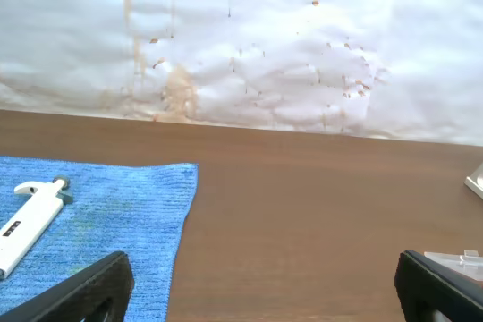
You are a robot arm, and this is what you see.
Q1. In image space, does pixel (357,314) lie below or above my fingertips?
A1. below

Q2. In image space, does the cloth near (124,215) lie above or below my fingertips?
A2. above

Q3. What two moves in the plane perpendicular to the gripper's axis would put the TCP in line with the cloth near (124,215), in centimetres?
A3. left: 17.0, down: 13.6

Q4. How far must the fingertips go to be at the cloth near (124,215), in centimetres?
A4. 29.5

